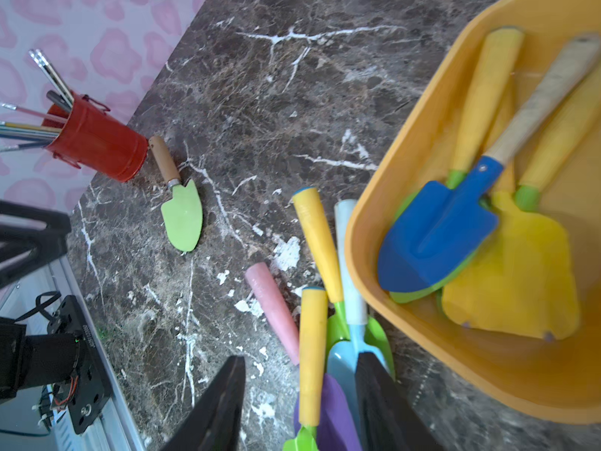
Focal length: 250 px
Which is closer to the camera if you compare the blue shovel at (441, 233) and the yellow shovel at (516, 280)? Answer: The yellow shovel
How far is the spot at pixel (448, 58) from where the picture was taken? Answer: Approx. 7.7 in
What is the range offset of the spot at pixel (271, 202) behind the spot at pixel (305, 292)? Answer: Approx. 3.0 in
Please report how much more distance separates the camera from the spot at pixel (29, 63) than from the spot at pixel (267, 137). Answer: Approx. 2.9 in
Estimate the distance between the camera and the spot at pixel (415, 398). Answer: Approx. 8.0 in
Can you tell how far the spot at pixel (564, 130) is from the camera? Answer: Approx. 7.3 in
